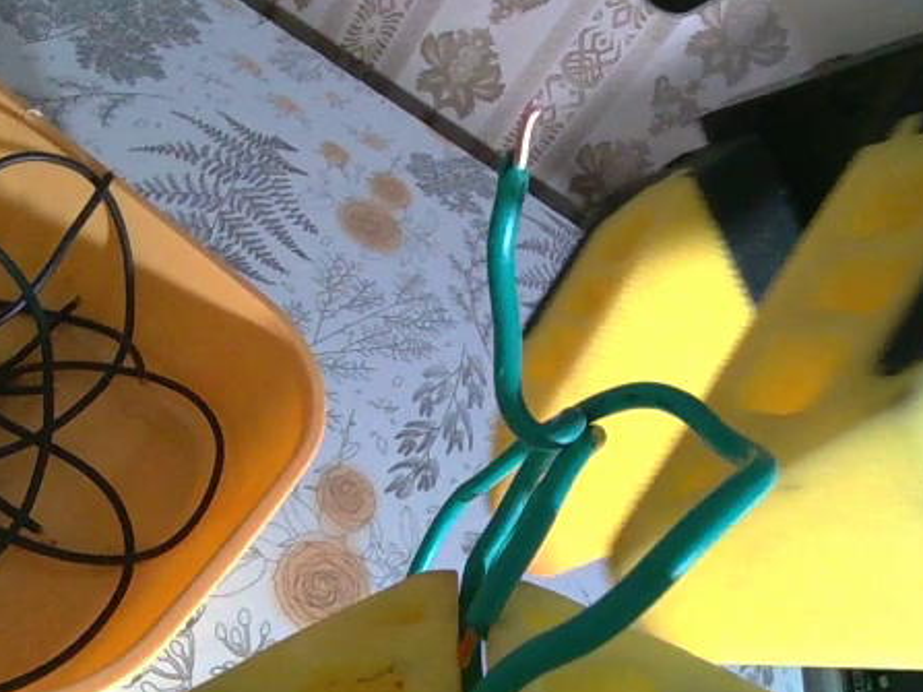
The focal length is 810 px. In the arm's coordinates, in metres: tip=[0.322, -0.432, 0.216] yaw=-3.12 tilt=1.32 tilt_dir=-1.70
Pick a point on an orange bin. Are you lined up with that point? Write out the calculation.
Orange bin: at (261, 418)
Going straight down, the gripper lands: below the picture
Error right in the picture: about -0.001 m
Error up in the picture: about 0.150 m
Picture right, in the arm's axes = (cos(yaw), sin(yaw)) = (cos(-3.12), sin(-3.12)) = (-1.000, -0.022)
Picture up, in the arm's axes = (-sin(yaw), cos(yaw)) = (0.022, -1.000)
Move = error right * picture right + error up * picture up = -0.001 * (-1.000, -0.022) + 0.150 * (0.022, -1.000) = (0.004, -0.150) m
New position = tip + move = (0.322, -0.432) + (0.004, -0.150) = (0.326, -0.582) m
Length of the move = sqrt(0.004^2 + (-0.150)^2) = 0.150 m
Lined up (within 0.02 m)? 0.150 >= 0.02, so no
